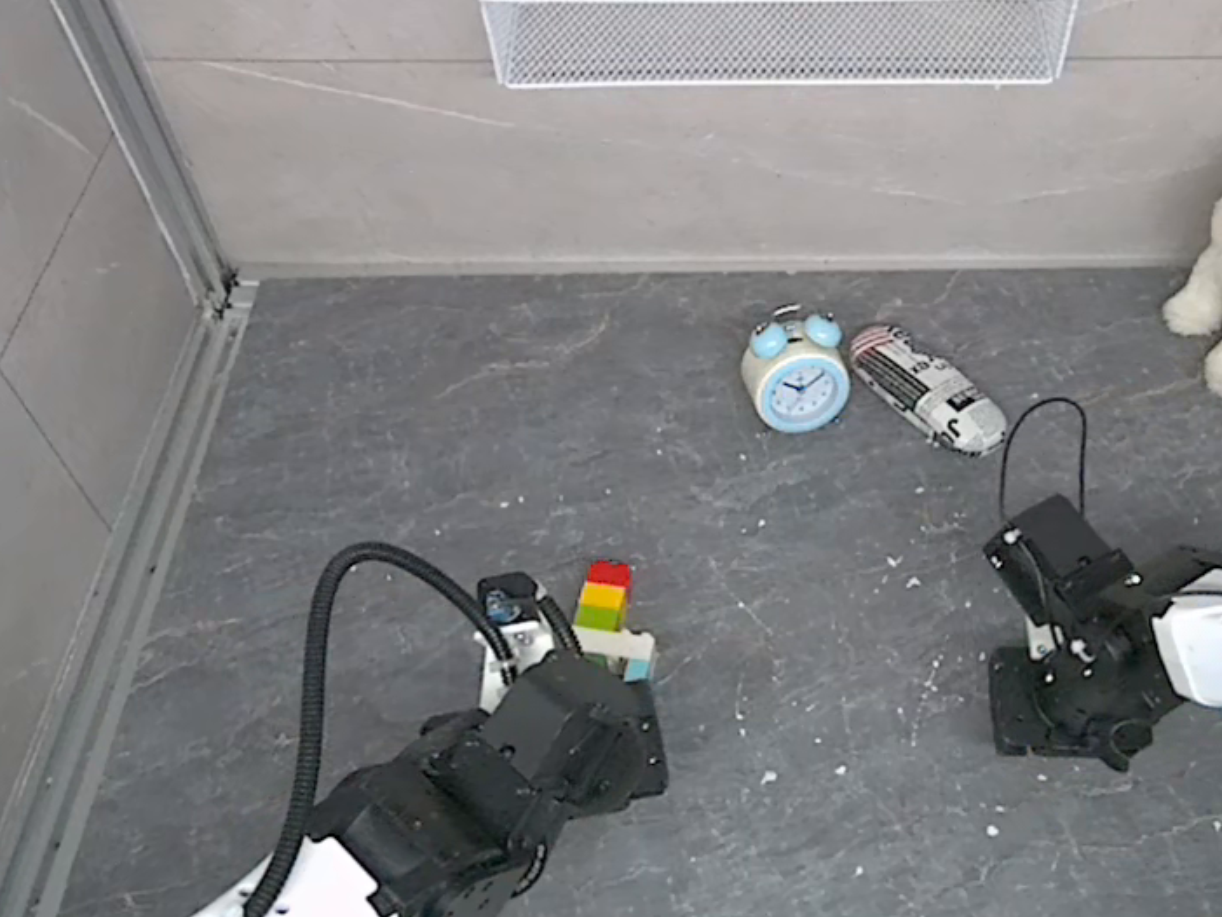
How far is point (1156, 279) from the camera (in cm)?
122.8
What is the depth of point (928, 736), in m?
0.932
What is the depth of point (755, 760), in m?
0.920
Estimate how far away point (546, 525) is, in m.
1.051
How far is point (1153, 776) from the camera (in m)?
0.916
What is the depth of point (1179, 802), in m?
0.902
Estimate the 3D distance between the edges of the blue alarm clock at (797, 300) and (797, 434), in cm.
11.7
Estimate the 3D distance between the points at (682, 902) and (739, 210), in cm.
62.4
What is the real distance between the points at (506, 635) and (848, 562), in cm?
37.1
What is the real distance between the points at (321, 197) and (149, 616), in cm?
41.7
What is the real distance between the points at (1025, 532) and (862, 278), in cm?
50.2
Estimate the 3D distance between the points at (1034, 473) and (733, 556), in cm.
27.0
